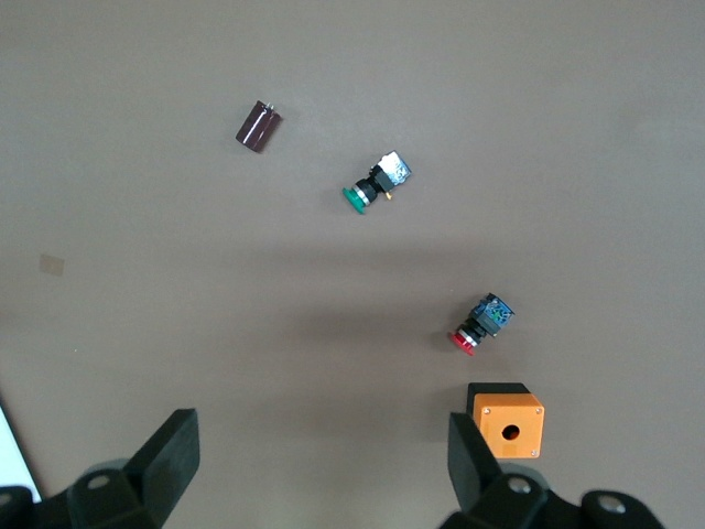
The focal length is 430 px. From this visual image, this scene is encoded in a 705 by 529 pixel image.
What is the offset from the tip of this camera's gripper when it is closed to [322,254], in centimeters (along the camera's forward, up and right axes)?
(37.2, 7.5, -3.1)

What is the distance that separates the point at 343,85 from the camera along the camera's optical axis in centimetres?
49.6

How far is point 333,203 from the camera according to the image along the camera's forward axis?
52.3 centimetres

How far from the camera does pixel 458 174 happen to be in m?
0.52

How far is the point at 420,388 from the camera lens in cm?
57.2

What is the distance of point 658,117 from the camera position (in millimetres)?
505

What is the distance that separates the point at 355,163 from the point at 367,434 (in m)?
0.36

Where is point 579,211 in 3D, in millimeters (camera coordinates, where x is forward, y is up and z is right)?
(527, 69, 279)

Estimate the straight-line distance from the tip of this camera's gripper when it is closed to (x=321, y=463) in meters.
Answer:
0.48

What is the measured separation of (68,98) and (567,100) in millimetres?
589

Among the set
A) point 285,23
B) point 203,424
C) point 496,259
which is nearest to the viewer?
point 285,23

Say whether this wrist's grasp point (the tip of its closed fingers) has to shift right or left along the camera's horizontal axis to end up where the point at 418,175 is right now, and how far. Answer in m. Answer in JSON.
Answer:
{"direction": "right", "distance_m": 0.087}

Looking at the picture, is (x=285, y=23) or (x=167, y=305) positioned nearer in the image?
(x=285, y=23)

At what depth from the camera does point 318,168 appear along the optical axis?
515 mm

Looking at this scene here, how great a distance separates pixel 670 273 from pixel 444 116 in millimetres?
356

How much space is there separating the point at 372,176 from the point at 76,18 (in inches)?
15.03

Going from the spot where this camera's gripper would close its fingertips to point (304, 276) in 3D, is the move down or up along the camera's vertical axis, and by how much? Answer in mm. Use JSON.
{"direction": "up", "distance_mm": 47}

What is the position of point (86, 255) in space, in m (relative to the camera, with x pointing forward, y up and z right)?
(0.534, 0.014, -0.339)

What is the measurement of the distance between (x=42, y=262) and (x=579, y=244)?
0.68 metres

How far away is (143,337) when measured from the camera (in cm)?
55.6

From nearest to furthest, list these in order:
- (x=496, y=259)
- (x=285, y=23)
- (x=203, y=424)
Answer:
(x=285, y=23), (x=496, y=259), (x=203, y=424)

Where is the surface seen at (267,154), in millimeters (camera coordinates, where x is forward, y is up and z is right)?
(511, 134, -106)

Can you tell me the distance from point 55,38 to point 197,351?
40.4cm

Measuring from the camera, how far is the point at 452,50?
1.604 feet

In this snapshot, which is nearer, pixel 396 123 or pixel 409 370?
pixel 396 123

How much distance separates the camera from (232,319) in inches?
21.72
